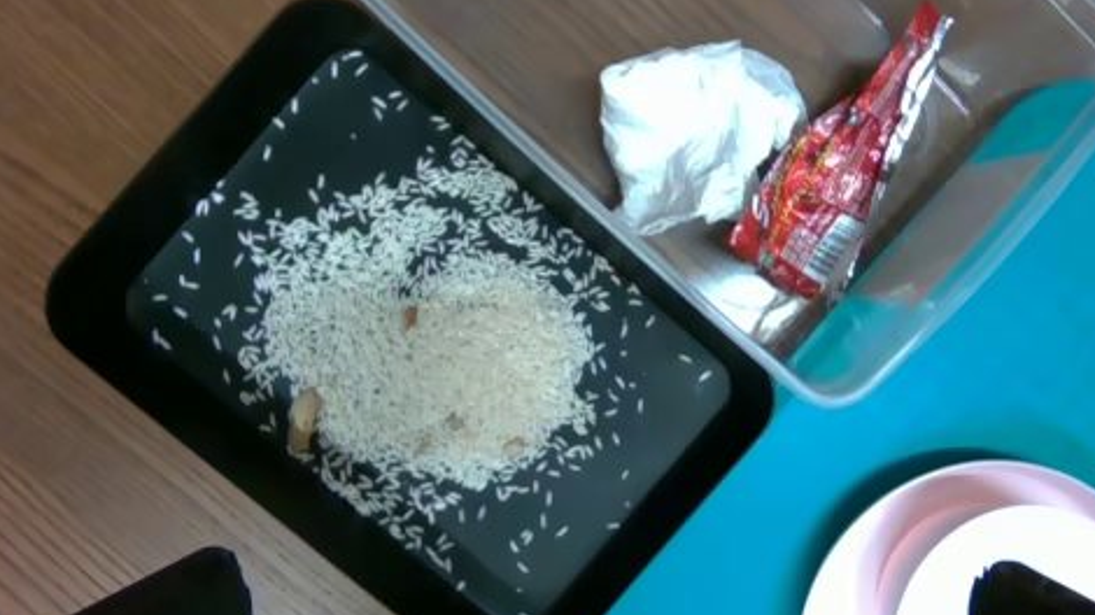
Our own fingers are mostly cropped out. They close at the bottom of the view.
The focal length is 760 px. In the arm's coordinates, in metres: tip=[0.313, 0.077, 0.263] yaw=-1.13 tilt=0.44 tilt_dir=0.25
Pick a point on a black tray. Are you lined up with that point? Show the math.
Black tray: pixel (122, 252)
Where the gripper would land: (561, 381)
Gap right in the picture ~ -0.193 m
Gap up in the picture ~ 0.058 m
Picture right, in the arm's axes = (cos(yaw), sin(yaw)) = (cos(-1.13), sin(-1.13)) = (0.427, -0.904)
Picture up, in the arm's axes = (-sin(yaw), cos(yaw)) = (0.904, 0.427)
Move = gap right * picture right + gap up * picture up = -0.193 * (0.427, -0.904) + 0.058 * (0.904, 0.427) = (-0.030, 0.199) m
Target = tip + move = (0.313, 0.077) + (-0.030, 0.199) = (0.283, 0.276) m
Distance to move = sqrt((-0.030)**2 + 0.199**2) = 0.201 m
Lined up (within 0.02 m)? 0.201 >= 0.02, so no
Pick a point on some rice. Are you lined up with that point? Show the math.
Rice: pixel (427, 357)
Where the gripper would land: (561, 381)
Gap right in the picture ~ -0.062 m
Gap up in the picture ~ 0.012 m
Picture right, in the arm's axes = (cos(yaw), sin(yaw)) = (cos(-1.13), sin(-1.13)) = (0.427, -0.904)
Picture up, in the arm's axes = (-sin(yaw), cos(yaw)) = (0.904, 0.427)
Move = gap right * picture right + gap up * picture up = -0.062 * (0.427, -0.904) + 0.012 * (0.904, 0.427) = (-0.016, 0.061) m
Target = tip + move = (0.313, 0.077) + (-0.016, 0.061) = (0.297, 0.138) m
Distance to move = sqrt((-0.016)**2 + 0.061**2) = 0.063 m
Lined up (within 0.02 m)? 0.063 >= 0.02, so no
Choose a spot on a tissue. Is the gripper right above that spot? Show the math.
Tissue: pixel (681, 124)
Where the gripper would land: (561, 381)
Gap right in the picture ~ 0.049 m
Gap up in the picture ~ 0.113 m
Picture right, in the arm's axes = (cos(yaw), sin(yaw)) = (cos(-1.13), sin(-1.13)) = (0.427, -0.904)
Picture up, in the arm's axes = (-sin(yaw), cos(yaw)) = (0.904, 0.427)
Move = gap right * picture right + gap up * picture up = 0.049 * (0.427, -0.904) + 0.113 * (0.904, 0.427) = (0.123, 0.004) m
Target = tip + move = (0.313, 0.077) + (0.123, 0.004) = (0.436, 0.081) m
Distance to move = sqrt(0.123**2 + 0.004**2) = 0.123 m
Lined up (within 0.02 m)? 0.123 >= 0.02, so no
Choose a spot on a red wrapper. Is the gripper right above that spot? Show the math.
Red wrapper: pixel (844, 168)
Where the gripper would land: (561, 381)
Gap right in the picture ~ 0.123 m
Gap up in the picture ~ 0.098 m
Picture right, in the arm's axes = (cos(yaw), sin(yaw)) = (cos(-1.13), sin(-1.13)) = (0.427, -0.904)
Picture up, in the arm's axes = (-sin(yaw), cos(yaw)) = (0.904, 0.427)
Move = gap right * picture right + gap up * picture up = 0.123 * (0.427, -0.904) + 0.098 * (0.904, 0.427) = (0.141, -0.069) m
Target = tip + move = (0.313, 0.077) + (0.141, -0.069) = (0.454, 0.008) m
Distance to move = sqrt(0.141**2 + (-0.069)**2) = 0.157 m
Lined up (within 0.02 m)? 0.157 >= 0.02, so no
